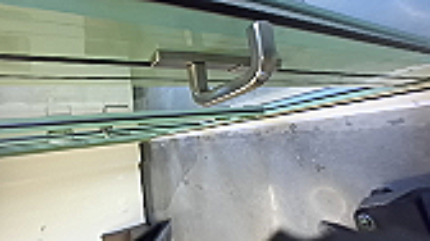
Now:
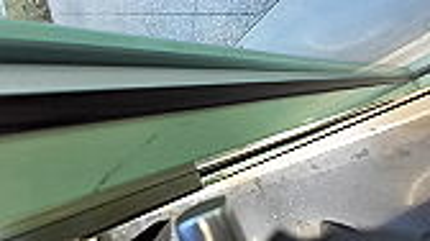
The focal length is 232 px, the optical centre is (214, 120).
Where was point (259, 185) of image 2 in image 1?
[293, 130]
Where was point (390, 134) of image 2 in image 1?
[429, 109]
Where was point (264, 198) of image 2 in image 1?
[294, 141]
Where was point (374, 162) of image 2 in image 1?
[405, 131]
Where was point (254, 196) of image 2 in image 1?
[286, 137]
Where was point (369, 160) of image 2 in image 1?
[401, 128]
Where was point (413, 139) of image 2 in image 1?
out of view
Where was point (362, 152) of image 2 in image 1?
[397, 120]
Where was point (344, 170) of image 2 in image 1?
[374, 132]
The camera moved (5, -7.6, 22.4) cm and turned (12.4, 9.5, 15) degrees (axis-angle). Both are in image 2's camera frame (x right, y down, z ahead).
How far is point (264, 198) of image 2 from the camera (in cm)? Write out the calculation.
In image 1: (294, 141)
Lens distortion: small
Corrected for the turn = (294, 141) rotated by (-12.4, -9.5, -15) degrees = (264, 174)
Shift in y = 174 - 198 = -24 px
Pixels from centre = 174 - 120 = 54 px
Depth = (focal length * move down - pixels from centre * move ahead) / shift = (232 * (-7.6) - 54 * 22.4) / (-24) = (-1763.2 - 1209.6) / (-24) = -2972.8 / (-24) = 123.9 cm
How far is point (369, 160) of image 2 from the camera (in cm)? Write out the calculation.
In image 1: (401, 128)
Lens distortion: small
Corrected for the turn = (401, 128) rotated by (-12.4, -9.5, -15) degrees = (348, 135)
Shift in y = 135 - 160 = -25 px
Pixels from centre = 135 - 120 = 15 px
Depth = (focal length * move down - pixels from centre * move ahead) / shift = (232 * (-7.6) - 15 * 22.4) / (-25) = (-1763.2 - 336) / (-25) = -2099.2 / (-25) = 84.0 cm
